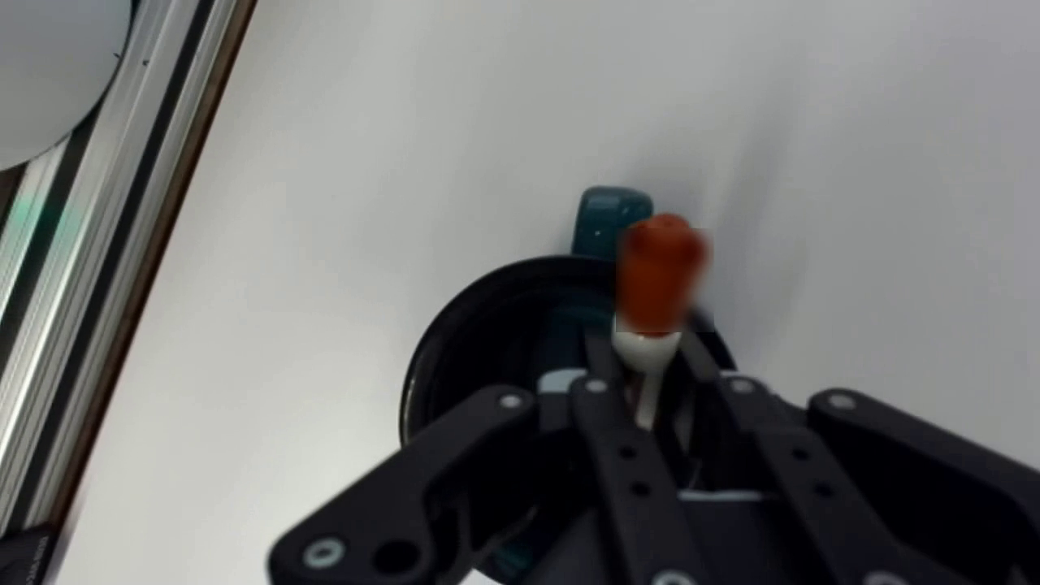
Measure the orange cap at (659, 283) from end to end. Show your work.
Actual size ≈ 3.1 cm
Edges: (651, 336), (671, 215)
Size in pixels = √((671 − 651)² + (336 − 215)²) = 123 px
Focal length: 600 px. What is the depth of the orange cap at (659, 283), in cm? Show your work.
Distance = focal length × actual size ÷ size in pixels = 600 × 3.1 ÷ 123 = 15.1 cm
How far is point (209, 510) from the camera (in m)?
0.284
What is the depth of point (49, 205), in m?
0.256
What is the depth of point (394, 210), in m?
0.284
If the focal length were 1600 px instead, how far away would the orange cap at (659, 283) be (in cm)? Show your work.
Distance = focal length × actual size ÷ size in pixels = 1600 × 3.1 ÷ 123 = 40.3 cm
